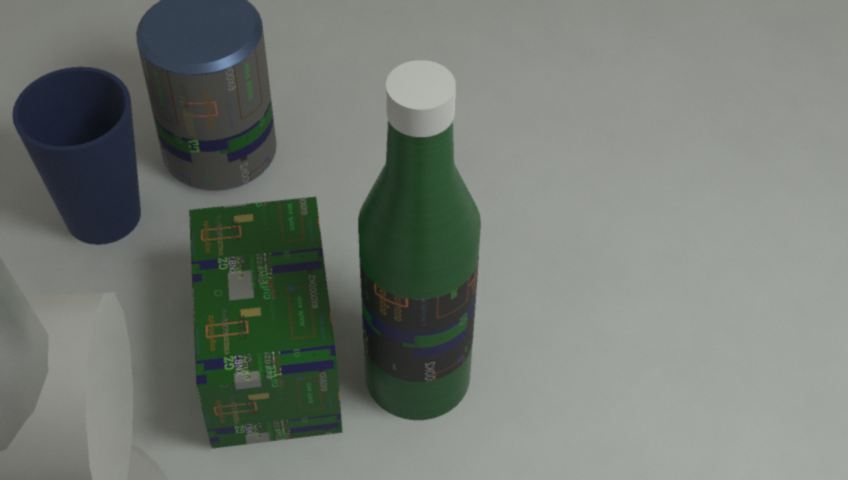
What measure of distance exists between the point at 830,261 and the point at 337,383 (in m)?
0.32

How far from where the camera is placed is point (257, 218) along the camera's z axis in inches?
28.28

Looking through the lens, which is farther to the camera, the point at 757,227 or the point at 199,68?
the point at 757,227

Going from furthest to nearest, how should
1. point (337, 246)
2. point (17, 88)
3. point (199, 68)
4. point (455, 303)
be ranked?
1. point (17, 88)
2. point (337, 246)
3. point (199, 68)
4. point (455, 303)

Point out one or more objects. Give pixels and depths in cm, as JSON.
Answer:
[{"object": "cup", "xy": [90, 169], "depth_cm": 72.4}, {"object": "bottle", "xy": [419, 253], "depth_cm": 59.9}]

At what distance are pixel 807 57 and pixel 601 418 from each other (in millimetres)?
338

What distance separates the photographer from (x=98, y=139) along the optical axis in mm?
711

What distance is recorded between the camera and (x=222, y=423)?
2.232 feet

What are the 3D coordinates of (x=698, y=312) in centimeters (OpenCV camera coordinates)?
(16.3, 4.3, 76.0)

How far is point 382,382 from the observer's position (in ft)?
2.28

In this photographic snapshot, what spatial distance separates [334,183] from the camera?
2.692 ft

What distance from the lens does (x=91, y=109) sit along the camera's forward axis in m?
0.77

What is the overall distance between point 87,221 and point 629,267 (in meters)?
0.33

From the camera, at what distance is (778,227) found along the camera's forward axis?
0.80 m

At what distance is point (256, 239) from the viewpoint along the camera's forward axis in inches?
27.91

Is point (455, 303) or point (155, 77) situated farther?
point (155, 77)

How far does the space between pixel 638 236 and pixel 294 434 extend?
25.0 cm

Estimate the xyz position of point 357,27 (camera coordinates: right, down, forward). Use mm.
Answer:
(-47, -151, 912)
